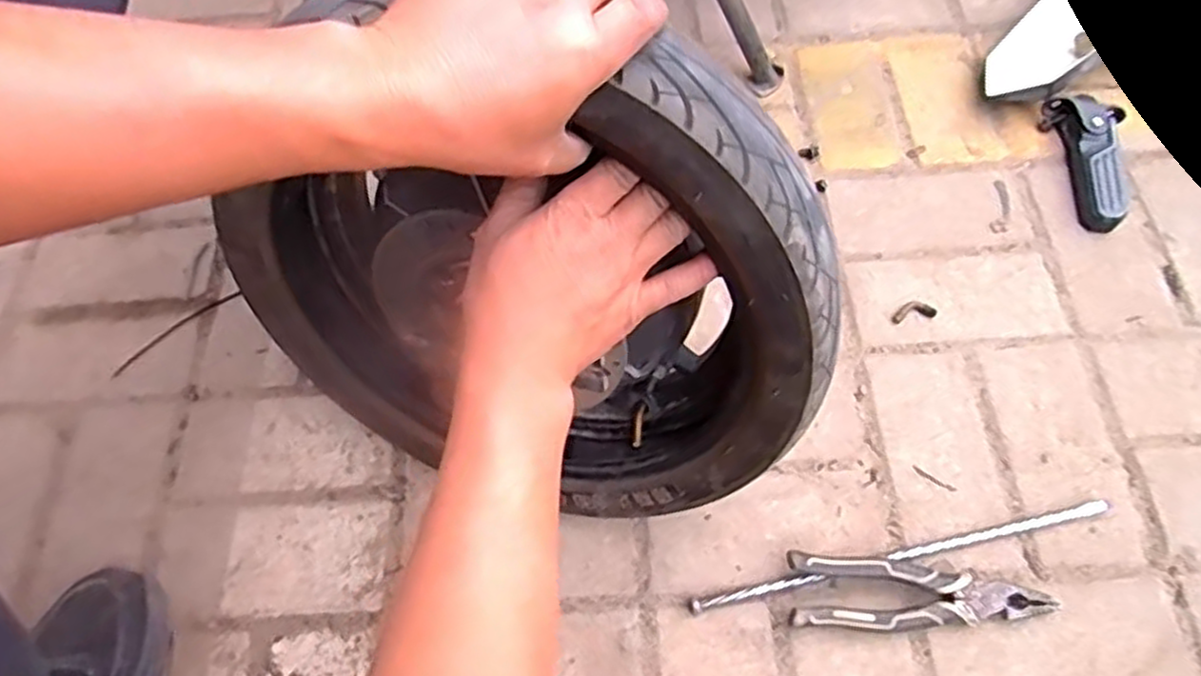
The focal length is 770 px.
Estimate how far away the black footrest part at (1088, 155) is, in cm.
76.5
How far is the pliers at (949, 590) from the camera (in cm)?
57.8
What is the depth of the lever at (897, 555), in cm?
59.9
